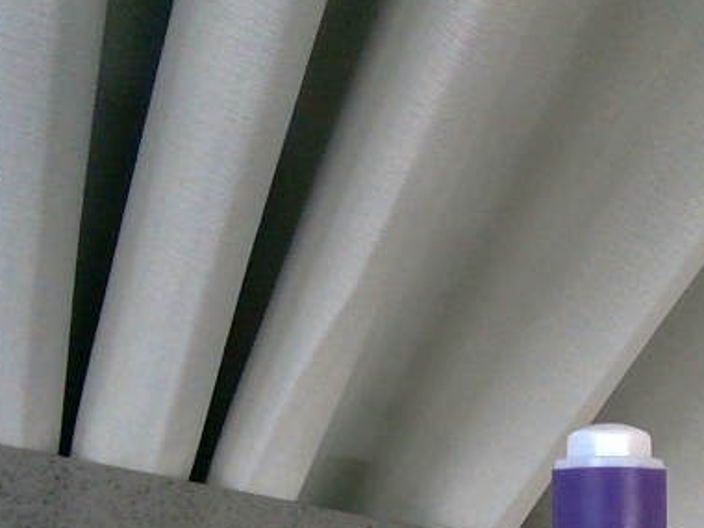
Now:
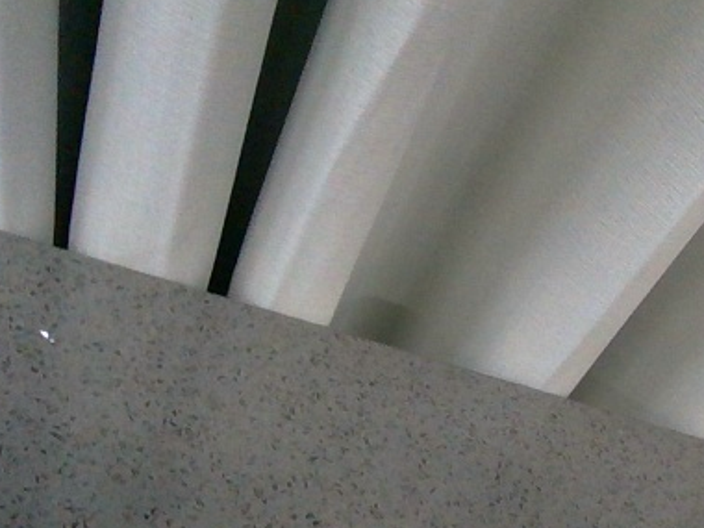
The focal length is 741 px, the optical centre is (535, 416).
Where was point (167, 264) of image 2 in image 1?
[157, 463]
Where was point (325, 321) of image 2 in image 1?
[293, 496]
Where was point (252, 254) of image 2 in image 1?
[229, 448]
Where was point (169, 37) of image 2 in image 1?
[163, 303]
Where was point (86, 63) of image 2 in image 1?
[93, 313]
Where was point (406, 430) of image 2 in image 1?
out of view
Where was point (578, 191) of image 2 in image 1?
[502, 379]
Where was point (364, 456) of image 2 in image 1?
out of view
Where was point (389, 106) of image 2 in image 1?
[339, 339]
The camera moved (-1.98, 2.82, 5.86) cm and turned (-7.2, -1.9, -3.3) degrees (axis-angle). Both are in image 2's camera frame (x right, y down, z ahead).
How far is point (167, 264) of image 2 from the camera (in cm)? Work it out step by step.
In image 1: (157, 463)
Lens distortion: small
Corrected for the turn = (157, 463) rotated by (7.2, 1.9, 3.3) degrees = (187, 349)
Disparity in y = 349 - 264 = 85 px
Pixels from centre = 349 - 416 = -67 px
Depth = (focal length * move down - pixels from centre * move ahead) / disparity = (741 * 2.82 - (-67) * 5.86) / 85 = (2089.62 - (-392.62)) / 85 = 2482.24 / 85 = 29.2 cm
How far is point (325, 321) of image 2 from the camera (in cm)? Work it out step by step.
In image 1: (293, 496)
Lens distortion: small
Corrected for the turn = (293, 496) rotated by (7.2, 1.9, 3.3) degrees = (319, 389)
Disparity in y = 389 - 321 = 68 px
Pixels from centre = 389 - 416 = -27 px
Depth = (focal length * move down - pixels from centre * move ahead) / disparity = (741 * 2.82 - (-27) * 5.86) / 68 = (2089.62 - (-158.22)) / 68 = 2247.84 / 68 = 33.1 cm
